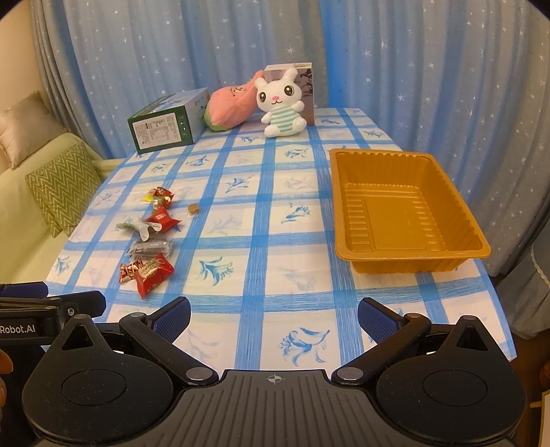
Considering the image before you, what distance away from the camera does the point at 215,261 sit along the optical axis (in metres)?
0.379

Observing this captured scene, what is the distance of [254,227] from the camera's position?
0.423m

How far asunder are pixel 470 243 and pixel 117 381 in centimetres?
39.2

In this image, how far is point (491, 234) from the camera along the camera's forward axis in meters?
0.967

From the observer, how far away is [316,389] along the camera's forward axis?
0.171 ft

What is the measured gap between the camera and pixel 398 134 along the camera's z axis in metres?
0.837

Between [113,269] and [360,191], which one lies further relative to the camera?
[360,191]

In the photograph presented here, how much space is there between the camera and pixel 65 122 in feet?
3.608

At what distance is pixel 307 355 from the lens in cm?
26.5

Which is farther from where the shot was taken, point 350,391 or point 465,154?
point 465,154

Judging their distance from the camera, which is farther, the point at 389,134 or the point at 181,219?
the point at 389,134

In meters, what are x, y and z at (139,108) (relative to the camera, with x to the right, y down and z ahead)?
(-0.680, -0.657, 1.055)

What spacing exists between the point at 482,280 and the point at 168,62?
3.974ft

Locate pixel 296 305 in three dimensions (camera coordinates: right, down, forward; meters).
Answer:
(0.028, 0.083, 0.313)

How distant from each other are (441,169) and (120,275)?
58.5 cm

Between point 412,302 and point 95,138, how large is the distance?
171.0 cm

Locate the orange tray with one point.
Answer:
[406,248]

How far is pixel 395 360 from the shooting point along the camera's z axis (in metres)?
0.063
